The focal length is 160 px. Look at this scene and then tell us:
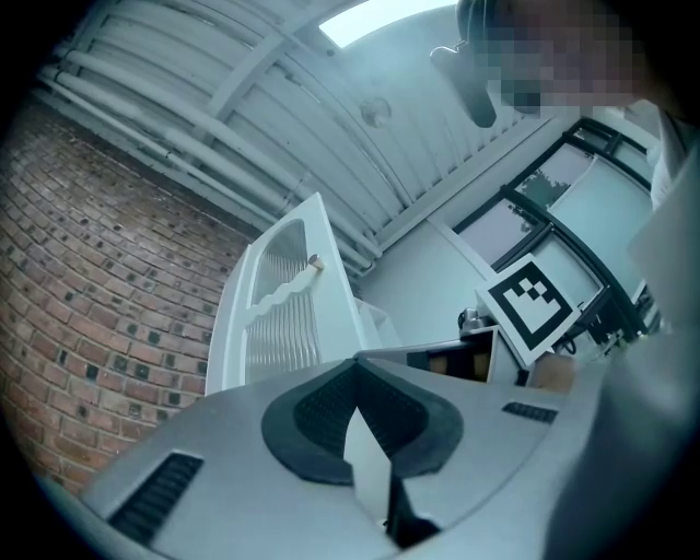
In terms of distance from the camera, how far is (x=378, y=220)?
1.761 meters

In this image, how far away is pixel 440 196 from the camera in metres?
1.489

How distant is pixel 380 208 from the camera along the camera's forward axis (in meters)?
1.656

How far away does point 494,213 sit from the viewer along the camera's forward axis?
1.443m

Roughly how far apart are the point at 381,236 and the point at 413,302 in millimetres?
822

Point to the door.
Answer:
[288, 317]

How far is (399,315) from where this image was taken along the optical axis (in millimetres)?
1439

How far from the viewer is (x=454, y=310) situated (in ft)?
3.783

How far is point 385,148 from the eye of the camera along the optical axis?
1.202 meters

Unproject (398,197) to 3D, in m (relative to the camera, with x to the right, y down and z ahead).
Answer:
(0.489, -0.862, 1.618)

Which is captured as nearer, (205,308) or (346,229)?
(205,308)

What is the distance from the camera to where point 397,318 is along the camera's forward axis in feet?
4.723

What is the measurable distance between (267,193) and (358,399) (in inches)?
45.94

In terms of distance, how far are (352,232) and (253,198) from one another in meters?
0.773

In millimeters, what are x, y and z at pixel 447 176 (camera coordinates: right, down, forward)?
(1034, -1108, 1483)

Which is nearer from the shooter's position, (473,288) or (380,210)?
(473,288)

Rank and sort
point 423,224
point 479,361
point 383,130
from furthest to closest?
point 423,224
point 383,130
point 479,361

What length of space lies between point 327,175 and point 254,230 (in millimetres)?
769
